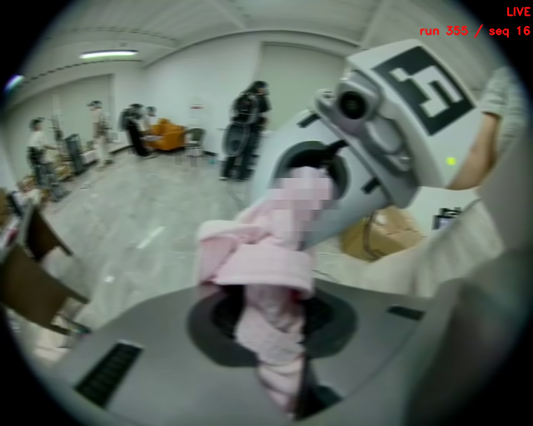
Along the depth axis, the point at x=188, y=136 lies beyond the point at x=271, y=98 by 0.38m.
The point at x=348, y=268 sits 1.15m from the camera.
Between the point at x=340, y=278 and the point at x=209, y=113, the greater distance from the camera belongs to the point at x=209, y=113.
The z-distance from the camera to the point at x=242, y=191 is 1.86m.
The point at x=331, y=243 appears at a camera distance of 1.39m.
